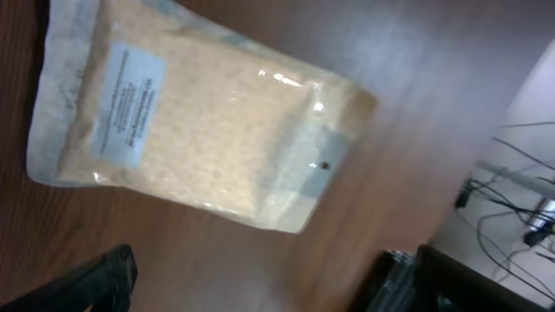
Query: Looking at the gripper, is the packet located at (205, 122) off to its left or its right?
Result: left
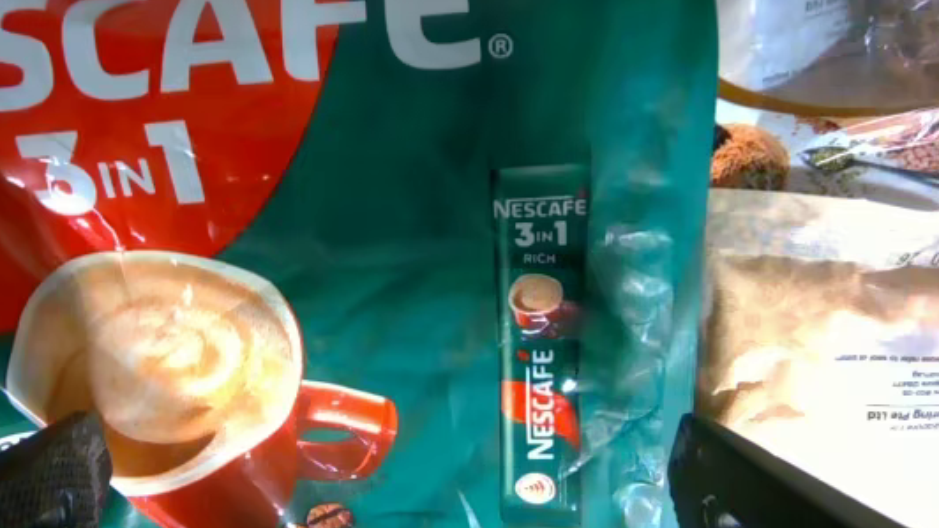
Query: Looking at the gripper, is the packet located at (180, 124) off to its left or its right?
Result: left
